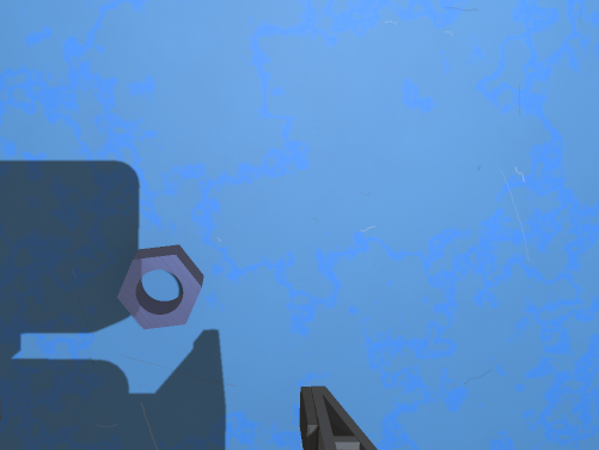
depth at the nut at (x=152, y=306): 0.271 meters.
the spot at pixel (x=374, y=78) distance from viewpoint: 0.268 meters.
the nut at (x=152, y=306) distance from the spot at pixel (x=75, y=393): 0.061 meters.
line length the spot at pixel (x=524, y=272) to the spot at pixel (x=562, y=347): 0.045 meters.
